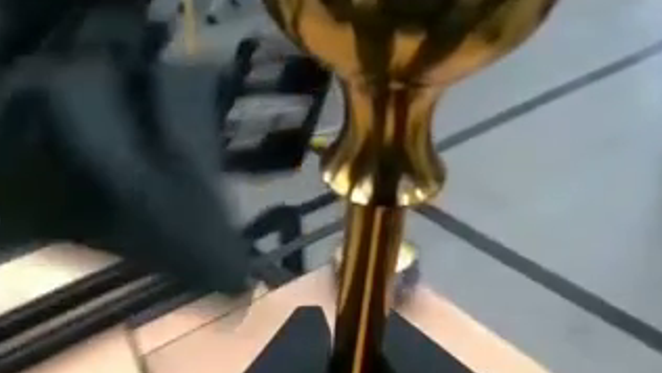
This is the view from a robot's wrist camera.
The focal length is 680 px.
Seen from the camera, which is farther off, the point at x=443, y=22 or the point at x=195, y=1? point at x=195, y=1
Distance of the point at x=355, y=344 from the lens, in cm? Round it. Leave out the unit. 9
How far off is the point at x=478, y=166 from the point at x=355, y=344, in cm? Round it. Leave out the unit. 252
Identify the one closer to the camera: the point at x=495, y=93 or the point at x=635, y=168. point at x=635, y=168
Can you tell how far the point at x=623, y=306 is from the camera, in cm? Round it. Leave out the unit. 189
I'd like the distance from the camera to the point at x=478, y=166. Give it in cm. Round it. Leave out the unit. 255
